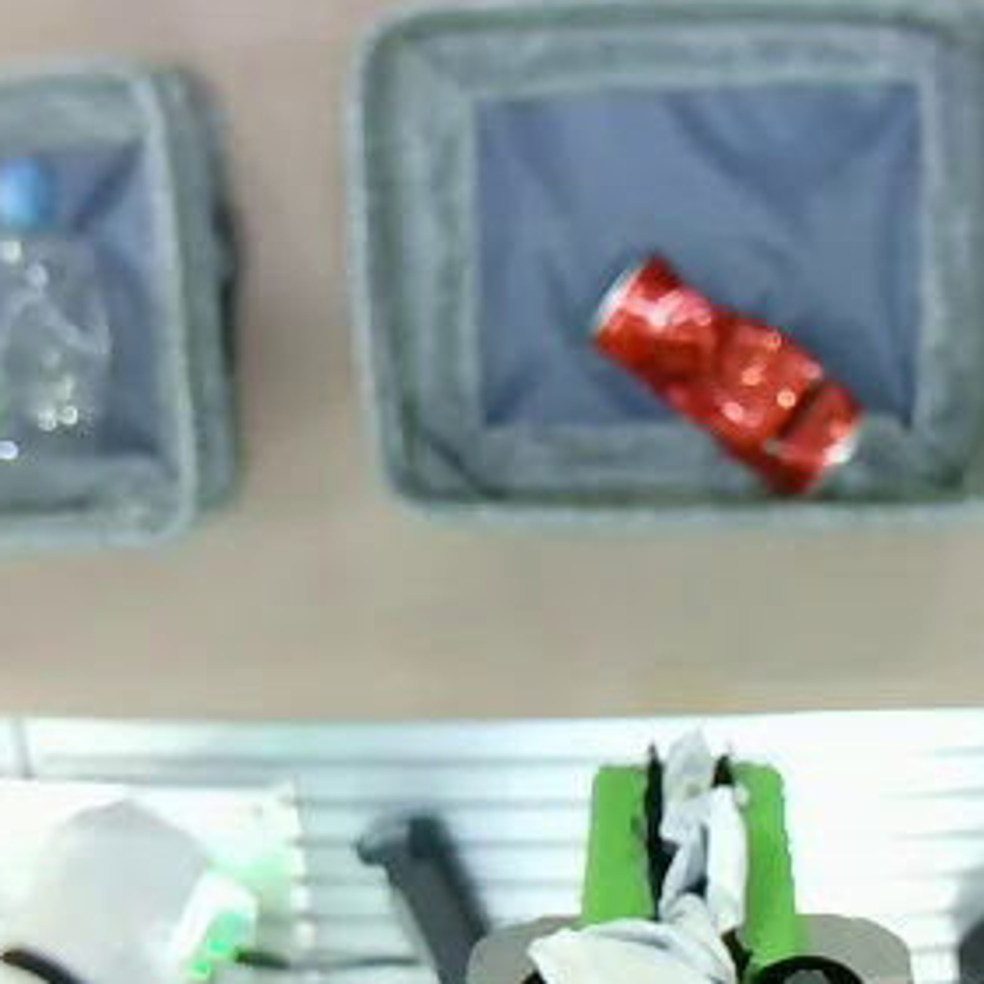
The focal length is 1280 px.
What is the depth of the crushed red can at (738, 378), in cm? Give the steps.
True size: about 12.6 cm
Edge pixels: (616, 281), (840, 460)
Apparent size = sqrt((840 - 616)^2 + (460 - 281)^2) = 287 px
Distance = focal length * true size / apparent size = 1280 * 12.6 / 287 = 56.2 cm
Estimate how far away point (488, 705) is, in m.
0.65
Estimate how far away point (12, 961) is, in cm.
65.1
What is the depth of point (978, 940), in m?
0.74
